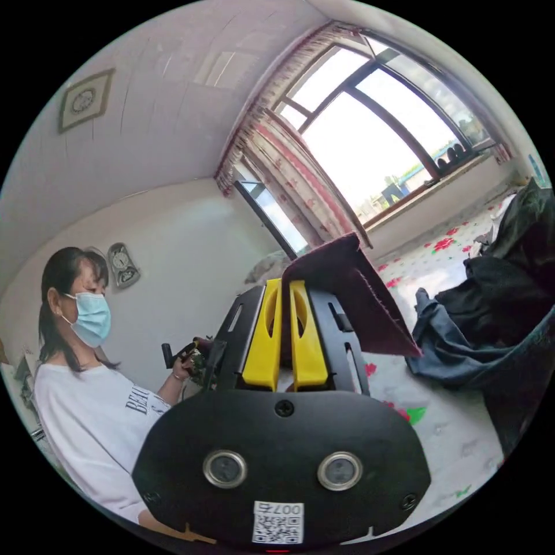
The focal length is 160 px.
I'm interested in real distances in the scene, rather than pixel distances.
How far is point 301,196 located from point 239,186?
789 mm

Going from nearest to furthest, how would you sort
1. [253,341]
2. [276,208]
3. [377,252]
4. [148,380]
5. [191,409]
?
[191,409] < [253,341] < [148,380] < [377,252] < [276,208]

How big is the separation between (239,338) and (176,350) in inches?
66.89

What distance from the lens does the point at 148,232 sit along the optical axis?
1.52 metres

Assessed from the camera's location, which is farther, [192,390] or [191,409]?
[192,390]

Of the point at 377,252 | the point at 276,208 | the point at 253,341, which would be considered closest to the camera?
the point at 253,341

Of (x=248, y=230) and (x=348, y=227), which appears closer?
(x=348, y=227)

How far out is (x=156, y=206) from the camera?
164.4 cm

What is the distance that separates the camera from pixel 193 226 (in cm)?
187.7

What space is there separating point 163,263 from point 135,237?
1.662 feet

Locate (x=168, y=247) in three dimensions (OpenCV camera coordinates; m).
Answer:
(-1.292, -0.409, 1.629)

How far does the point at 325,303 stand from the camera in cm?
9.1

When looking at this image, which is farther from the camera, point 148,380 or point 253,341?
point 148,380

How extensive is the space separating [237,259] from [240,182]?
99.6cm

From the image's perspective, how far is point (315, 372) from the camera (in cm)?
5.9

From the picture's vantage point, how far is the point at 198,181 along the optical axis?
6.979 ft

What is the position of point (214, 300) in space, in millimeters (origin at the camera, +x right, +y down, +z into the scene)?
(-727, 208, 1761)

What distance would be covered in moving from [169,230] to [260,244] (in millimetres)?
1285

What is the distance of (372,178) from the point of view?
1405mm

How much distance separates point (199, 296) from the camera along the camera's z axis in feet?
5.49

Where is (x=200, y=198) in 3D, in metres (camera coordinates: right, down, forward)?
(-1.155, -1.239, 2.053)

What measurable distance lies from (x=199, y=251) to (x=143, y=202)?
1104mm

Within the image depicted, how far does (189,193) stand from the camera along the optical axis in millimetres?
1979
